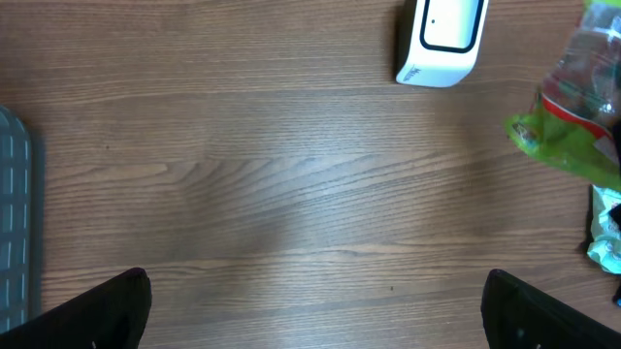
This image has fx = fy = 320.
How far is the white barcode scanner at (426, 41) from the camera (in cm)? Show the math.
Actual span ≈ 9.9 cm
Edges: (398, 40), (478, 44)
Apparent span = √((478 − 398)² + (44 − 40)²) = 80 px
Distance = focal length × actual span ÷ apparent span = 320 × 9.9 ÷ 80 = 39.6 cm
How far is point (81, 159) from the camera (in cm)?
38.5
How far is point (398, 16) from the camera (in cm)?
44.8
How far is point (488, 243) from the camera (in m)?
0.445
